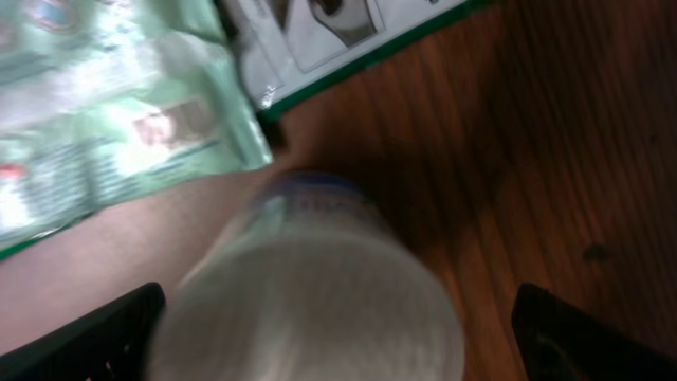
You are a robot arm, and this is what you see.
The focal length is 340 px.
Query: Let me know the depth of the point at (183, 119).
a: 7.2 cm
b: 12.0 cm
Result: b
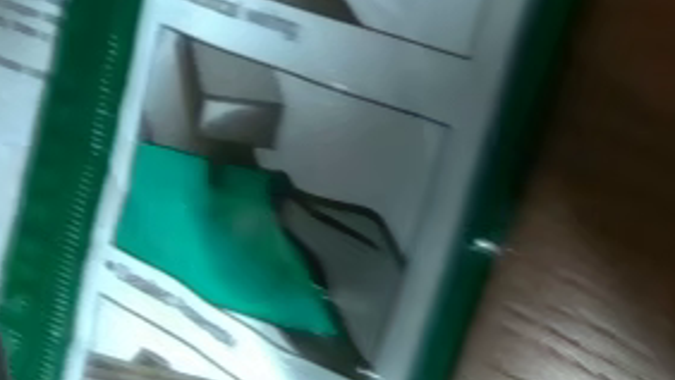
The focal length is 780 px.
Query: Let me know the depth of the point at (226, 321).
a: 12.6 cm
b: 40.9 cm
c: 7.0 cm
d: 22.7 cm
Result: a
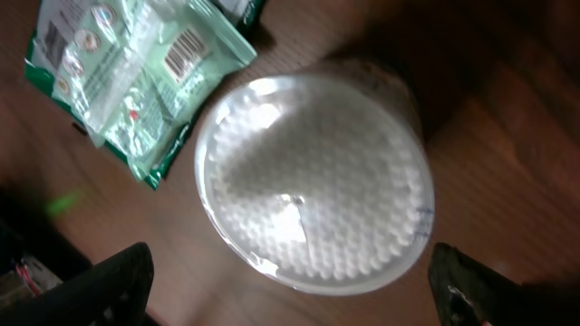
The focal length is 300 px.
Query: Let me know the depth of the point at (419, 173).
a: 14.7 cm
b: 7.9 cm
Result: b
